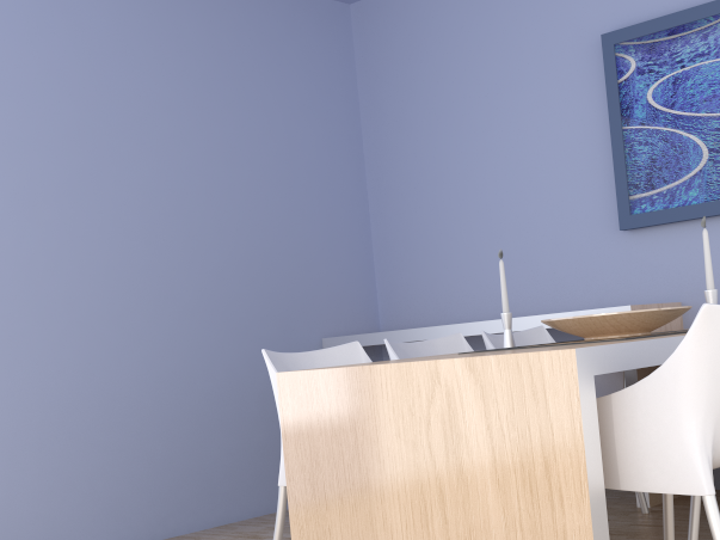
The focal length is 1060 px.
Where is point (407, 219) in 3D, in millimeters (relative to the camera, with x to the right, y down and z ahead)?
(261, -274, 5773)

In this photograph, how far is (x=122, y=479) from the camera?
4600 mm

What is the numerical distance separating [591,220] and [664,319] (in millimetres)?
1719

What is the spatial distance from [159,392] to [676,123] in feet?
8.49

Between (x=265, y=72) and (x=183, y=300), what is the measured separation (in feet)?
4.34

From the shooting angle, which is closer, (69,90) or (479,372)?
(479,372)

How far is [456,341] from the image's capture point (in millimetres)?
4040

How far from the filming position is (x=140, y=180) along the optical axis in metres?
4.87

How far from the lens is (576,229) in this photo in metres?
5.05

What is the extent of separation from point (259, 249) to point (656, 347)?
2993 millimetres

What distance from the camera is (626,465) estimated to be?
2442 mm

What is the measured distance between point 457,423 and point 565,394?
1.06 ft

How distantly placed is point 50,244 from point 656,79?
271 centimetres

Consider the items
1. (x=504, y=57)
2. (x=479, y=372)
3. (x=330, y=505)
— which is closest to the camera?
(x=479, y=372)

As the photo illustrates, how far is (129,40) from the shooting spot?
493cm

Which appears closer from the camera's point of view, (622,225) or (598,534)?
(598,534)

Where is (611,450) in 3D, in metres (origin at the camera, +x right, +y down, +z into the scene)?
(0.60, 0.43, 2.47)

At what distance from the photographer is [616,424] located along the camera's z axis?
246 cm

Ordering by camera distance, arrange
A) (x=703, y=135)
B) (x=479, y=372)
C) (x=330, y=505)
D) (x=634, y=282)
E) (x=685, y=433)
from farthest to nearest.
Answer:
(x=634, y=282)
(x=703, y=135)
(x=330, y=505)
(x=479, y=372)
(x=685, y=433)

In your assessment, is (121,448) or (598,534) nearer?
(598,534)

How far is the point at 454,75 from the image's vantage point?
555cm

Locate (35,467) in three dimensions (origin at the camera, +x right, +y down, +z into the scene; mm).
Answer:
(-1313, 802, 4316)

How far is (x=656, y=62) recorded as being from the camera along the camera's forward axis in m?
4.68
